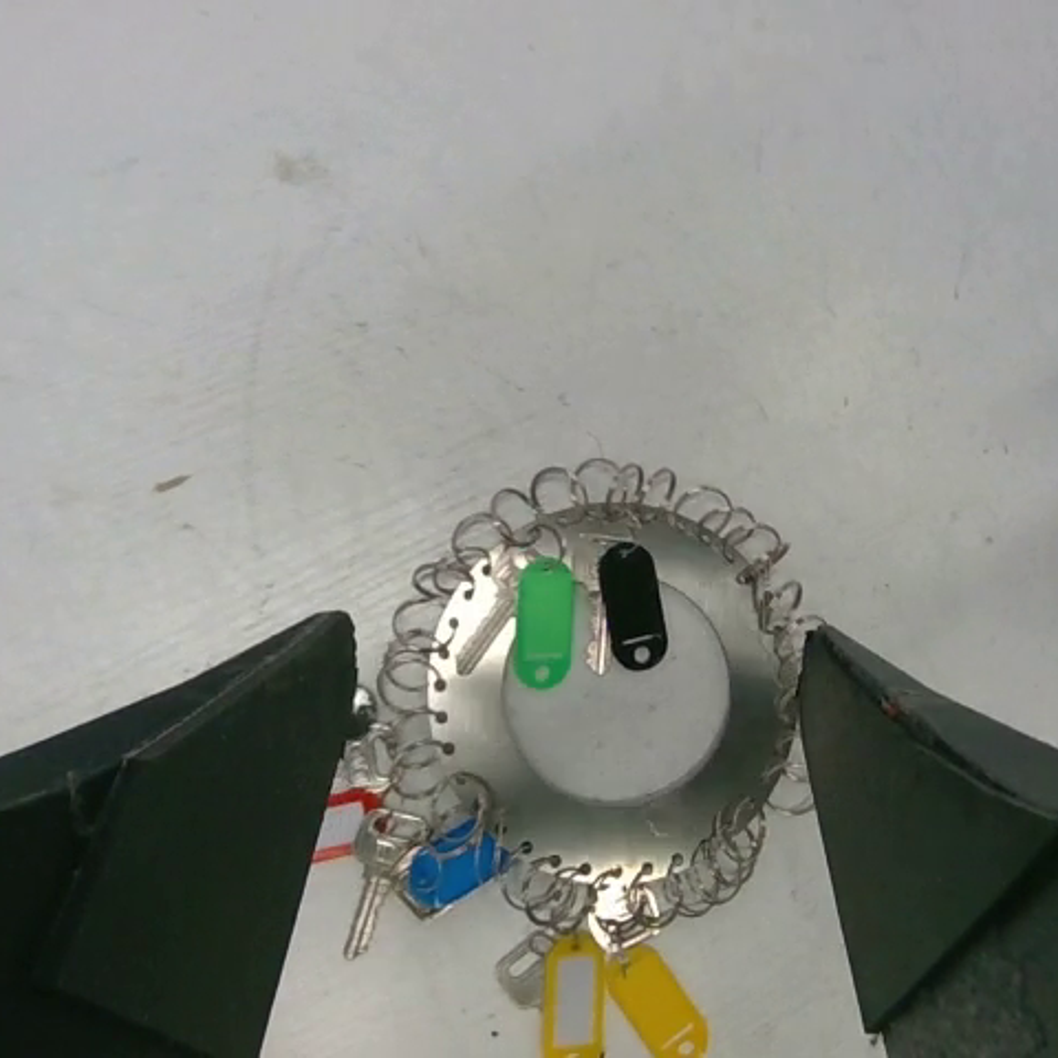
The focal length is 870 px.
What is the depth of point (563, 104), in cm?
35.2
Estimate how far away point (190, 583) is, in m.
0.31
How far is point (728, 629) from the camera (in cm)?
33.4
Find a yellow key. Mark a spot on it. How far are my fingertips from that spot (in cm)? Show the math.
Where the fingertips would meet: at (572, 638), depth ≈ 14.9 cm
Yellow key: at (574, 968), depth ≈ 31.1 cm
Forward = object depth - fingertip depth = 31.1 - 14.9 = 16.2 cm
Right of the fingertips ≈ -0.5 cm
Down from the fingertips ≈ 13.8 cm
Distance = √(forward² + right² + down²) = √(16.2² + (-0.5)² + 13.8²) = 21.3 cm
